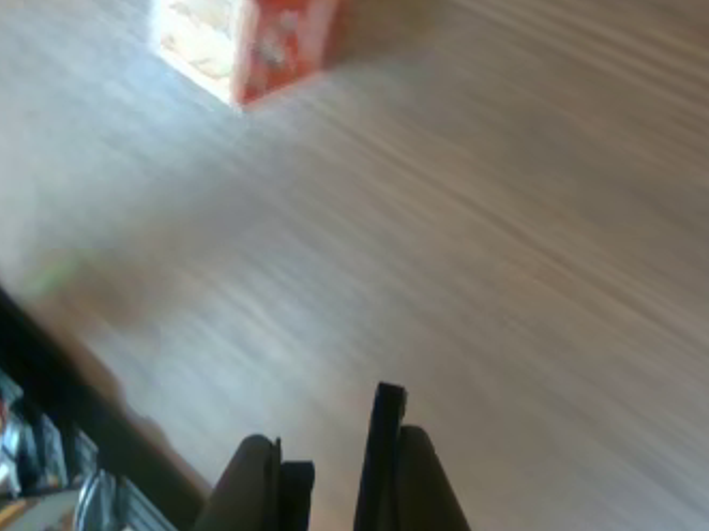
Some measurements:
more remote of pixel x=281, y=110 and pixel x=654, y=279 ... pixel x=281, y=110
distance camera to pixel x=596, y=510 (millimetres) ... 191
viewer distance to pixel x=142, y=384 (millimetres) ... 344
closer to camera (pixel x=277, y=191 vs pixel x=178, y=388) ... pixel x=277, y=191
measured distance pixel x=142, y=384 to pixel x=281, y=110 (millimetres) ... 202
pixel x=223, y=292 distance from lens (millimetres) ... 257
